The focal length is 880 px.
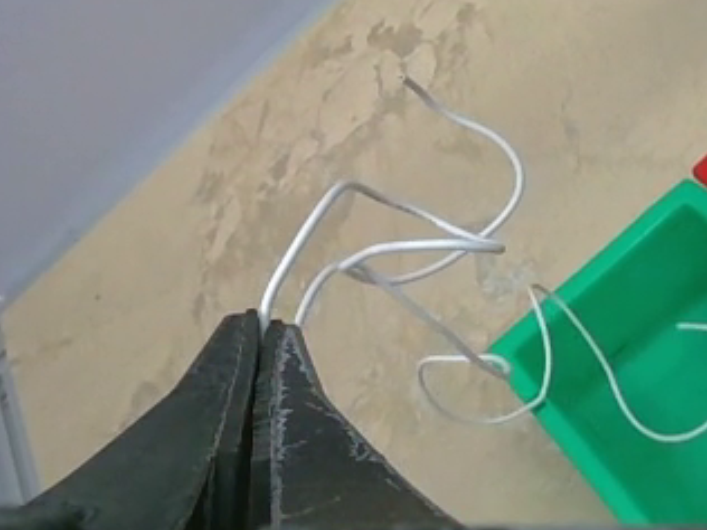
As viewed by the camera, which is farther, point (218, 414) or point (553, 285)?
point (553, 285)

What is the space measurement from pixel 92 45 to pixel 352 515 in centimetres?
62.7

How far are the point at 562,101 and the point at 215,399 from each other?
0.458 m

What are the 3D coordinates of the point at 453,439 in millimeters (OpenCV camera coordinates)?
(52, 92, 479)

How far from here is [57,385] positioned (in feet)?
2.141

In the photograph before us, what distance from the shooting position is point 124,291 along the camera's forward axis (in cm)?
65.5

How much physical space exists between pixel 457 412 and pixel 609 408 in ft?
0.269

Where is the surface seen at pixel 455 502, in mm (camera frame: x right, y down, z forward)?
(52, 122, 466)

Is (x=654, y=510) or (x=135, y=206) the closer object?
(x=654, y=510)

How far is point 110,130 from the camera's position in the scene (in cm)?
69.5

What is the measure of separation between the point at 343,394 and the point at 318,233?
0.113m

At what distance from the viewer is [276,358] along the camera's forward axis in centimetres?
12.2

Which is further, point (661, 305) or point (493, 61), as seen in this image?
point (493, 61)

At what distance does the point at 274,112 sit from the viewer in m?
0.648

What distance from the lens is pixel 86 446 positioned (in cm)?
61.3

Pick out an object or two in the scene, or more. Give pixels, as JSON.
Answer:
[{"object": "white cable", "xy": [428, 247]}]

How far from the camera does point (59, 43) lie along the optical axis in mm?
626

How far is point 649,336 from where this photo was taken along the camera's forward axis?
17.38 inches
